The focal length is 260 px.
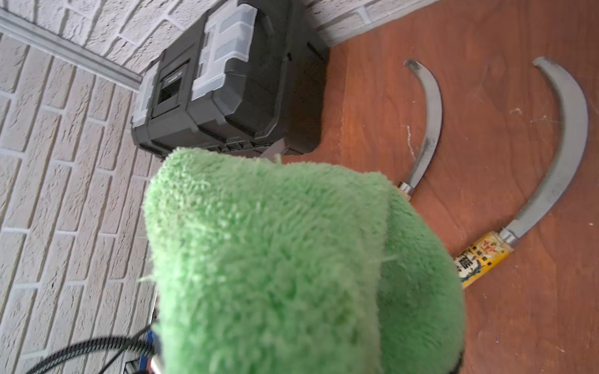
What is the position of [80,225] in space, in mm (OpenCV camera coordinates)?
(-557, 91, 600)

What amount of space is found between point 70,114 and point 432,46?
774 mm

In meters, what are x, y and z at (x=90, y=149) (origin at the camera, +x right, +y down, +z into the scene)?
(-0.546, -0.091, 0.607)

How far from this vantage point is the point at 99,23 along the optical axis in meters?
0.484

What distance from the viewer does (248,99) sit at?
0.295m

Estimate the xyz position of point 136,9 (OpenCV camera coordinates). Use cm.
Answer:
(-31.2, -31.7, 44.0)

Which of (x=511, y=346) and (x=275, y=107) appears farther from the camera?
(x=275, y=107)

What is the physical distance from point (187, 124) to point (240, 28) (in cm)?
15.0

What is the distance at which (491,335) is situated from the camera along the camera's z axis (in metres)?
0.260

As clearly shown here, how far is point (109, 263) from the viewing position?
0.653 metres

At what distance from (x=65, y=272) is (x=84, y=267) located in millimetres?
39

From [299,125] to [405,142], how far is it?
0.138 m

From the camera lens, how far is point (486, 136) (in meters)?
0.286

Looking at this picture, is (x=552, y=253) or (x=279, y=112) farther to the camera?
(x=279, y=112)

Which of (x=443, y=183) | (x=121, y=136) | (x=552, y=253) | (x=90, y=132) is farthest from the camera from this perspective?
(x=121, y=136)

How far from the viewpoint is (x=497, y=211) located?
27.2 centimetres

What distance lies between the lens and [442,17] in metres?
0.333

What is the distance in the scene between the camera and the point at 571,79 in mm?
251

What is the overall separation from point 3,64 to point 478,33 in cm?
86.6

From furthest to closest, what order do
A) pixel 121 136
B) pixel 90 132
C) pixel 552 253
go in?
pixel 121 136
pixel 90 132
pixel 552 253

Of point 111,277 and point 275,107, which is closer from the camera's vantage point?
point 275,107

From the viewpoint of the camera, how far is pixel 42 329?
0.552 m

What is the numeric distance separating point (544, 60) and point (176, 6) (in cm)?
52.0
